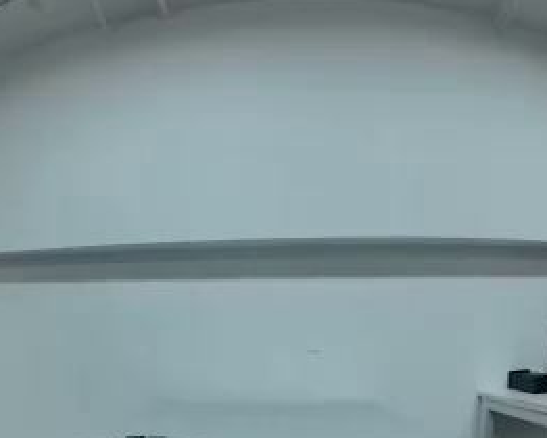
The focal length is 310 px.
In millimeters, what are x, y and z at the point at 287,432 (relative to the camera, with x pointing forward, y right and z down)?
(1188, 115, 886)

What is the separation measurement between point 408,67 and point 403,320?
4.164ft

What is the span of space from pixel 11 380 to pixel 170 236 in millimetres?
1182

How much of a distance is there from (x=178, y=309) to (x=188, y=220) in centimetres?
40.6

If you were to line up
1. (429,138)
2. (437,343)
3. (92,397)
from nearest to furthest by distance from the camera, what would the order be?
(92,397) < (437,343) < (429,138)

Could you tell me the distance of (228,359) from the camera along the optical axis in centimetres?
126.7

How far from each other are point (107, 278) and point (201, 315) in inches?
19.64

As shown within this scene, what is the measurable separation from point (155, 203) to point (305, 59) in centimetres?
108.1

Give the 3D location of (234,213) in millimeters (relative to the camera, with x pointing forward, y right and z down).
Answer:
(1375, -161, -24)

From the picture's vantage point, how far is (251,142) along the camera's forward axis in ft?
4.91

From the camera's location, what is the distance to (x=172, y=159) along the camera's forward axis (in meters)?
1.44

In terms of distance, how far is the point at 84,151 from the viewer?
56.49 inches

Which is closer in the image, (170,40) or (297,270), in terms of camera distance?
(297,270)

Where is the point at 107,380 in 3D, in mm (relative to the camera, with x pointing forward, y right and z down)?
(1172, -727, 741)

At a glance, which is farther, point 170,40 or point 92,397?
point 170,40

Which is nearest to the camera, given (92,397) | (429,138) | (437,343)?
(92,397)

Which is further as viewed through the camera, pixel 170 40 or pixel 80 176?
pixel 170 40

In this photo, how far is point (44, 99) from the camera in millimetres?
1546

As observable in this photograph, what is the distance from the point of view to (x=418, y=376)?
1325 millimetres

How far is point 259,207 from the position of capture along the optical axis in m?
1.39

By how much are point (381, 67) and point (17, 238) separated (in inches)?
82.18

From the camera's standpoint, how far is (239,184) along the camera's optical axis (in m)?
1.42

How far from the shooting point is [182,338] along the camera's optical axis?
1.28 metres
